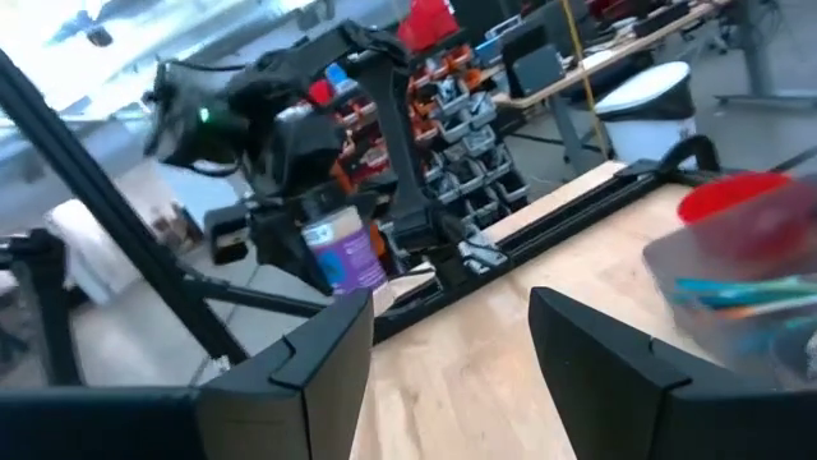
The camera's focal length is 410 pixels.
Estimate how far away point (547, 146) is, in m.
3.843
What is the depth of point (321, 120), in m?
0.342
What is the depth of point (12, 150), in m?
3.972
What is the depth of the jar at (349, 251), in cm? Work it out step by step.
Real size ≈ 4.4 cm
Edges: (322, 266), (369, 241)
Apparent size = √((369 − 322)² + (266 − 241)²) = 53 px
Depth = focal length × real size / apparent size = 410 × 4.4 / 53 = 34.0 cm
